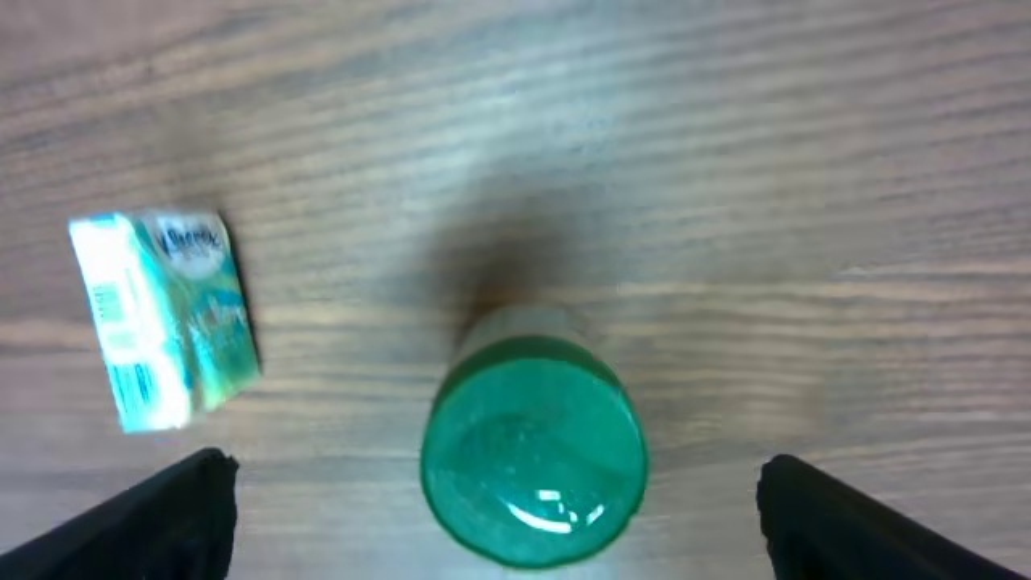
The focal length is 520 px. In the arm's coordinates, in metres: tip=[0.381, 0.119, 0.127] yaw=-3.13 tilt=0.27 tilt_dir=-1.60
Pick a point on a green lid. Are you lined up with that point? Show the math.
Green lid: at (535, 453)
Spot straight below the gripper: (509, 400)
Gap right in the picture ≈ 0.007 m
Gap up in the picture ≈ -0.012 m
Picture right, in the arm's axes = (cos(yaw), sin(yaw)) = (cos(-3.13), sin(-3.13)) = (-1.000, -0.012)
Picture up, in the arm's axes = (-sin(yaw), cos(yaw)) = (0.012, -1.000)
Move = gap right × picture right + gap up × picture up = 0.007 × (-1.000, -0.012) + (-0.012) × (0.012, -1.000) = (-0.007, 0.012) m
Goal = tip + move = (0.381, 0.119) + (-0.007, 0.012) = (0.374, 0.131) m
Distance to move = √((-0.007)² + 0.012²) = 0.014 m
Lined up (within 0.02 m)? 0.014 < 0.02, so yes
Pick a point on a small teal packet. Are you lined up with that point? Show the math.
Small teal packet: at (155, 255)
Spot straight below the gripper: (509, 400)
Gap right in the picture ≈ -0.122 m
Gap up in the picture ≈ 0.031 m
Picture right, in the arm's axes = (cos(yaw), sin(yaw)) = (cos(-3.13), sin(-3.13)) = (-1.000, -0.012)
Picture up, in the arm's axes = (-sin(yaw), cos(yaw)) = (0.012, -1.000)
Move = gap right × picture right + gap up × picture up = -0.122 × (-1.000, -0.012) + 0.031 × (0.012, -1.000) = (0.122, -0.030) m
Goal = tip + move = (0.381, 0.119) + (0.122, -0.030) = (0.503, 0.089) m
Distance to move = √(0.122² + (-0.030)²) = 0.126 m
Lined up (within 0.02 m)? 0.126 ≥ 0.02, so no
